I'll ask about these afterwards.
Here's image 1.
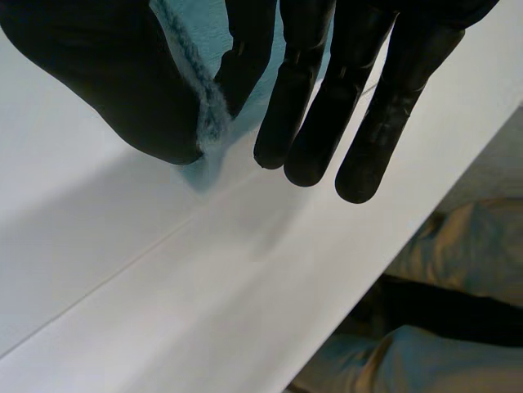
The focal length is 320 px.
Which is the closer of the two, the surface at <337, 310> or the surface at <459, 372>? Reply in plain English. Looking at the surface at <337, 310> and the surface at <459, 372>, what sits nearer the lens is the surface at <337, 310>.
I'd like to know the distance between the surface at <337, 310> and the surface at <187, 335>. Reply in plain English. Between the surface at <337, 310> and the surface at <187, 335>, the distance is 4.6 in.
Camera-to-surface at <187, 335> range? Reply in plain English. In camera coordinates, the surface at <187, 335> has a depth of 8.0 in.
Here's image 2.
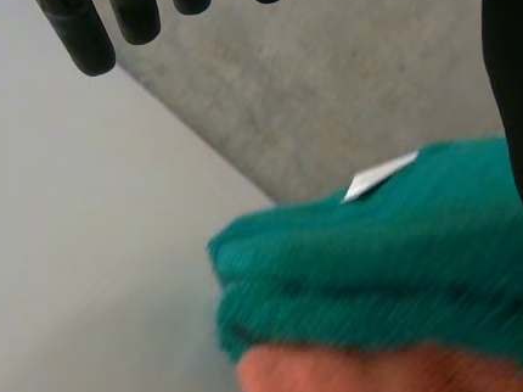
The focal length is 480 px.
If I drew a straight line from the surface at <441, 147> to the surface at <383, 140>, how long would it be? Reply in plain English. In the real scene, the surface at <441, 147> and the surface at <383, 140> are separated by 7.4 in, point to point.
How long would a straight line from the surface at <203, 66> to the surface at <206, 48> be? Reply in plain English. The segment joining the surface at <203, 66> and the surface at <206, 48> has a length of 0.8 in.
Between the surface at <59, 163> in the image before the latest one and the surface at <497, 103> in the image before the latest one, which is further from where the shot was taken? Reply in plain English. Comparing how far the surface at <497, 103> in the image before the latest one and the surface at <59, 163> in the image before the latest one are from the camera, the farther is the surface at <497, 103> in the image before the latest one.
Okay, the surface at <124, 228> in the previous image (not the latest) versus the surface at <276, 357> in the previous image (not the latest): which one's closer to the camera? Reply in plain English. Of the two, the surface at <124, 228> in the previous image (not the latest) and the surface at <276, 357> in the previous image (not the latest), the one nearest the camera is the surface at <124, 228> in the previous image (not the latest).
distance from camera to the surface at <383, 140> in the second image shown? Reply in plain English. The camera sees the surface at <383, 140> in the second image shown at a depth of 19.6 in.
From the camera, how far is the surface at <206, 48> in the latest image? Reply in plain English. Seen from the camera, the surface at <206, 48> in the latest image lies at a depth of 20.2 in.
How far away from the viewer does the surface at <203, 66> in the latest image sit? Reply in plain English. The depth of the surface at <203, 66> in the latest image is 20.4 in.
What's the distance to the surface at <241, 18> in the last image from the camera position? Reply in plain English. The distance from the camera to the surface at <241, 18> in the last image is 19.6 in.
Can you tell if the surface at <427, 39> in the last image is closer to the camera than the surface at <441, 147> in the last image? No
